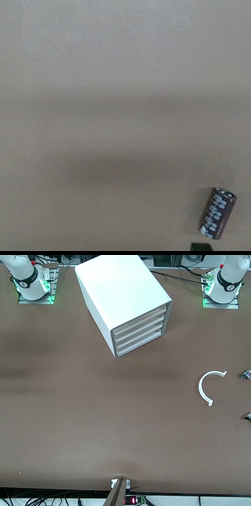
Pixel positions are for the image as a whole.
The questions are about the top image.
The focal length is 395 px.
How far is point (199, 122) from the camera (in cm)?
50.9
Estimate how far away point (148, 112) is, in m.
0.509
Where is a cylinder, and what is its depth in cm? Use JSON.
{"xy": [216, 213], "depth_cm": 50.4}
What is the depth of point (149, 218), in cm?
53.5
